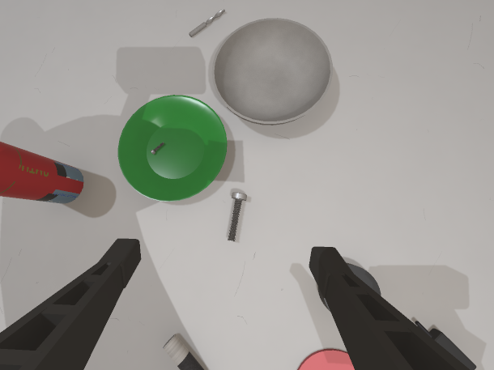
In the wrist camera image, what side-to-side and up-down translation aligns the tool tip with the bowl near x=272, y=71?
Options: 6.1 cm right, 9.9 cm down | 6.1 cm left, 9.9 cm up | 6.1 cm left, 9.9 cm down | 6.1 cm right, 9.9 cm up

6.1 cm right, 9.9 cm up

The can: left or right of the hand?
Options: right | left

left

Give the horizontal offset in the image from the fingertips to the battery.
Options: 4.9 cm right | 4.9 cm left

4.9 cm left

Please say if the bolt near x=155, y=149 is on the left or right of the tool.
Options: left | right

left

